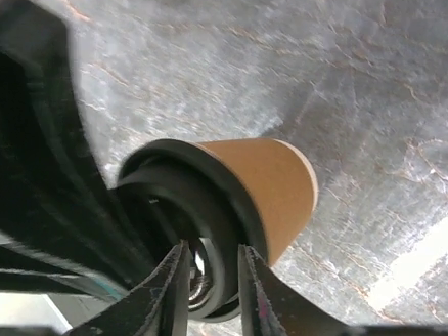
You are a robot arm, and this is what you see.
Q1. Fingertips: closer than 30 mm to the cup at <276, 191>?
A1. No.

